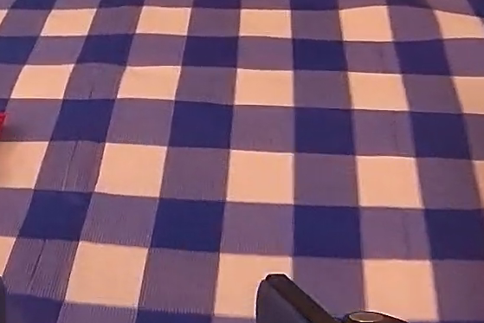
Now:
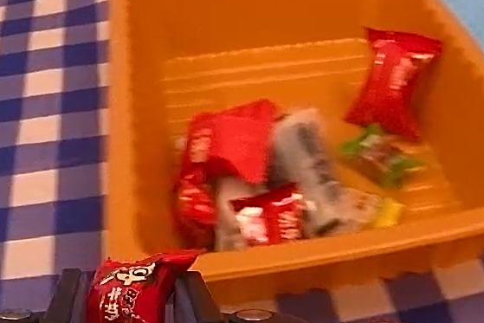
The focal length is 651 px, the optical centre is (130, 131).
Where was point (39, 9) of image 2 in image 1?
[350, 30]
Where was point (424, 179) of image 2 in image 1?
out of view
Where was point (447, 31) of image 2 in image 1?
out of view
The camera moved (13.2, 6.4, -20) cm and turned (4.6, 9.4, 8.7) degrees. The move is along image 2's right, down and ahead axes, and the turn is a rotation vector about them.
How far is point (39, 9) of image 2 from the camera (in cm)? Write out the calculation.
Same point in image 1: (350, 30)
Lens distortion: too large to triangulate
Depth ~ 54.8 cm
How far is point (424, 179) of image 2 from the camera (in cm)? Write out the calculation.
Same point in image 1: out of view, so can't triangulate
Depth ~ 34.7 cm
